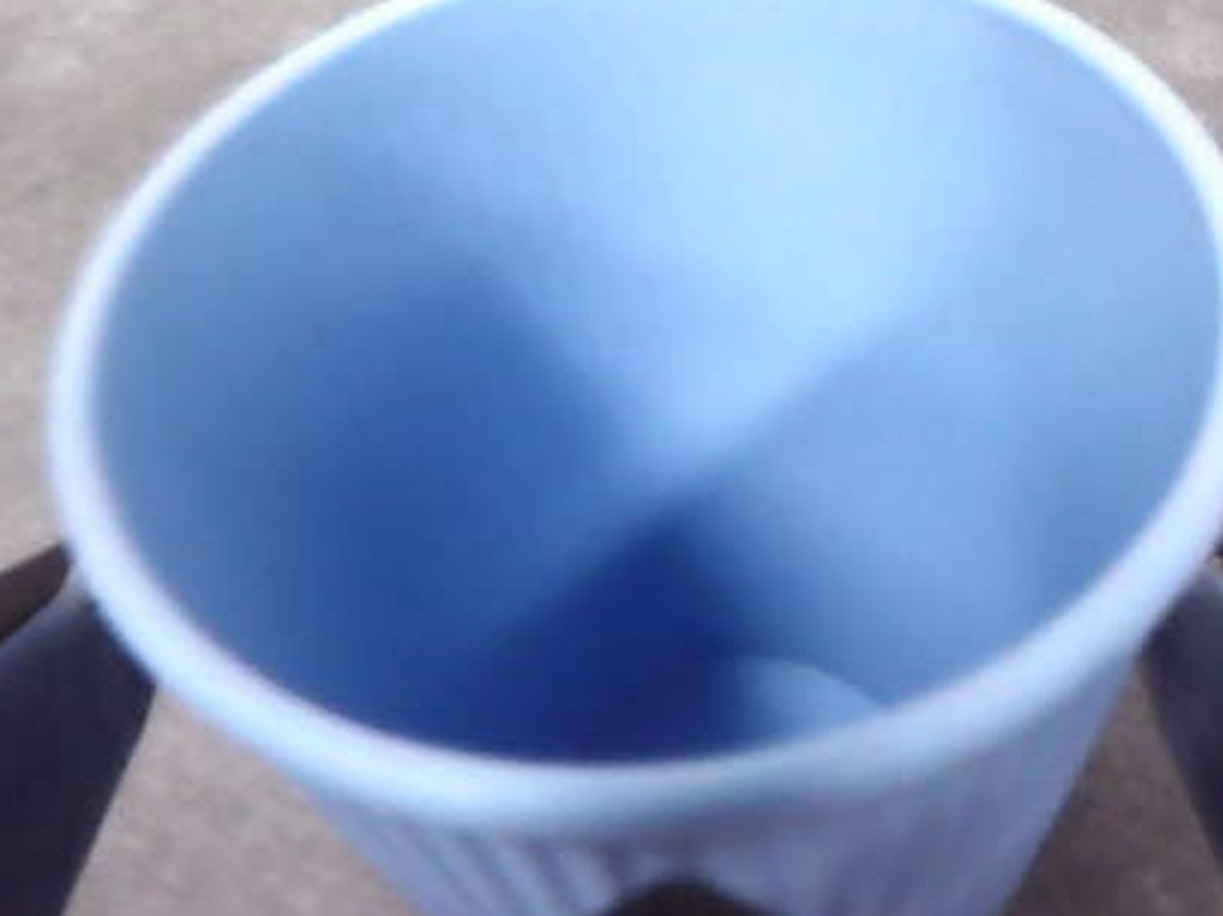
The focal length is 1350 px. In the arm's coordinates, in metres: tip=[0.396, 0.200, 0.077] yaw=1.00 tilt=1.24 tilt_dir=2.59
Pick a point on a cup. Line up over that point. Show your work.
Cup: pixel (659, 409)
Spot straight below the gripper: (686, 793)
Gap right in the picture ≈ -0.001 m
Gap up in the picture ≈ 0.017 m
Picture right, in the arm's axes = (cos(yaw), sin(yaw)) = (cos(1.00), sin(1.00)) = (0.540, 0.841)
Picture up, in the arm's axes = (-sin(yaw), cos(yaw)) = (-0.841, 0.540)
Move = gap right * picture right + gap up * picture up = -0.001 * (0.540, 0.841) + 0.017 * (-0.841, 0.540) = (-0.015, 0.008) m
New position = tip + move = (0.396, 0.200) + (-0.015, 0.008) = (0.381, 0.208) m
Length of the move = sqrt((-0.015)^2 + 0.008^2) = 0.017 m
Lined up before the move (within 0.02 m)? 0.017 < 0.02, so yes
